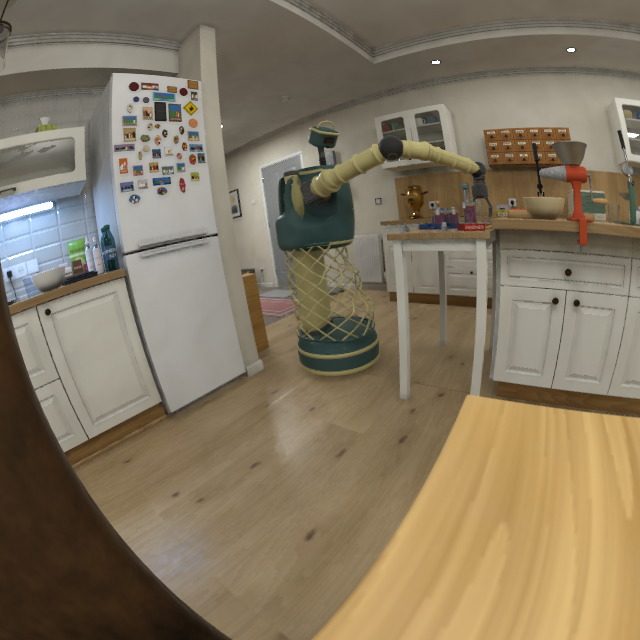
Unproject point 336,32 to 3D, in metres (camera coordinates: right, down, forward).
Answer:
(0.135, -2.356, 1.661)

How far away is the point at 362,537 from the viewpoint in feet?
2.545

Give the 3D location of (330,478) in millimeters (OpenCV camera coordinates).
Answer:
(41, 614, 1055)

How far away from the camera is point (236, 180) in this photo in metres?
4.822

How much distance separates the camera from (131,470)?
3.667 ft

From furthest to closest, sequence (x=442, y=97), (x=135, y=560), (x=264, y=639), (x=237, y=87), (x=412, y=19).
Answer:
(x=442, y=97), (x=237, y=87), (x=412, y=19), (x=264, y=639), (x=135, y=560)

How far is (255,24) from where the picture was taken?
4.491ft

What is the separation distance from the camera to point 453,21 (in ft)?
4.700

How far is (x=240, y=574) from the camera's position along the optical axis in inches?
26.16

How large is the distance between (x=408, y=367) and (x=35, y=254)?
2.287 m

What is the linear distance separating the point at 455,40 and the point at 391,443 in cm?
313.3

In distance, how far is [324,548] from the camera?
2.468 feet

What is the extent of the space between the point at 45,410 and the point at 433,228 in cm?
210.6

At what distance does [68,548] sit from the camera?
0.333ft

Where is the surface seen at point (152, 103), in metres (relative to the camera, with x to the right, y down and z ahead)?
(-0.920, -1.189, 1.168)

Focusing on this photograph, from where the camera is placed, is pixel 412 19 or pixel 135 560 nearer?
pixel 135 560

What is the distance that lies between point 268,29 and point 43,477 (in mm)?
2629

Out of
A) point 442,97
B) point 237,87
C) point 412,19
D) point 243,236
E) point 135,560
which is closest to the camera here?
point 135,560

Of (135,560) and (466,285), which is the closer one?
(135,560)

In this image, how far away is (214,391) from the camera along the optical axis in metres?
1.819

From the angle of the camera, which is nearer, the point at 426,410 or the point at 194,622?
the point at 194,622

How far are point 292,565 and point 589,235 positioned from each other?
159.3 cm

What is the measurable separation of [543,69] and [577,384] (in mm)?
3113
